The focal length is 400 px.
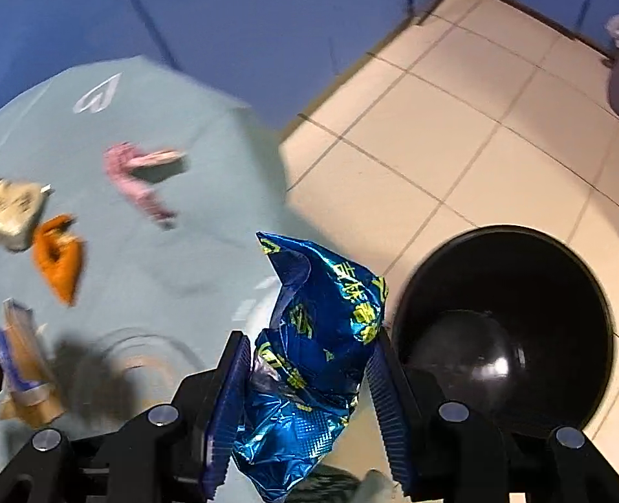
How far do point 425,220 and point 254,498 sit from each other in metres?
0.762

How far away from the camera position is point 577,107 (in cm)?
89.9

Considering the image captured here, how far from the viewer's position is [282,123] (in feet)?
3.087

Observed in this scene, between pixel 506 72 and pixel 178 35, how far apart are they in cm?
91.1

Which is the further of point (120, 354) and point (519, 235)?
point (519, 235)

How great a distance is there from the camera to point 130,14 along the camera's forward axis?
463 mm

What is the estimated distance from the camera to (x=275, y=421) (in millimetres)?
109

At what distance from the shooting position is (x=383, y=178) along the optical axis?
906 millimetres

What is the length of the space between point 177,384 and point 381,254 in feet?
2.244

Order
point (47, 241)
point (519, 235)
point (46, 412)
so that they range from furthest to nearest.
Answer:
1. point (519, 235)
2. point (47, 241)
3. point (46, 412)

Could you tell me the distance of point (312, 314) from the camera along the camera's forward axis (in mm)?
110

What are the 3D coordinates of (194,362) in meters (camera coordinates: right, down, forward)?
(-0.061, 0.059, 0.200)

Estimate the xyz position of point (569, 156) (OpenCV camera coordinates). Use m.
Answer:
(0.676, -0.241, 0.851)

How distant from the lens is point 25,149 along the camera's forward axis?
30.2 cm

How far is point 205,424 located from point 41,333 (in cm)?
22.1

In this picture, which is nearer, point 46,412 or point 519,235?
point 46,412

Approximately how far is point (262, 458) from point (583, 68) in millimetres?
1375

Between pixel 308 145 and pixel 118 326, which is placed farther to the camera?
pixel 308 145

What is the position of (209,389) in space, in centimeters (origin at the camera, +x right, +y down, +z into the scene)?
(-2.3, 3.2, 8.7)

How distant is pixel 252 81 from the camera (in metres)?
0.765

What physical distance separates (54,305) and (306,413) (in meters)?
0.212

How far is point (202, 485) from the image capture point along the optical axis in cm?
6.2

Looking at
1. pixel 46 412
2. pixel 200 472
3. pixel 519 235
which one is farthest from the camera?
pixel 519 235
